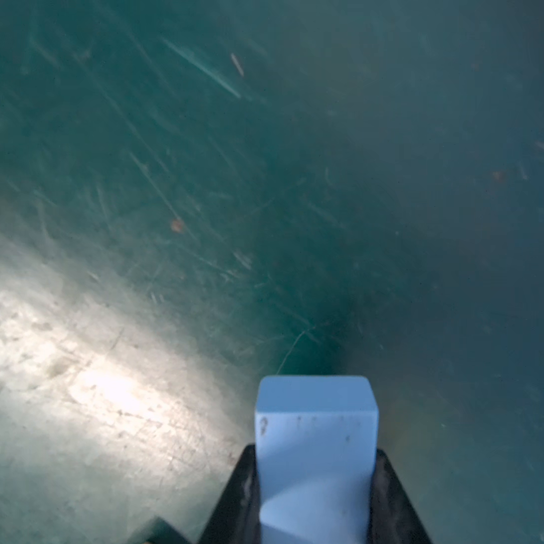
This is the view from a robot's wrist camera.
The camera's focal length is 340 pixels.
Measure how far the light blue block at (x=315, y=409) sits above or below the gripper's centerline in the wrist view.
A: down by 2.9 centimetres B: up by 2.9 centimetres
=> B
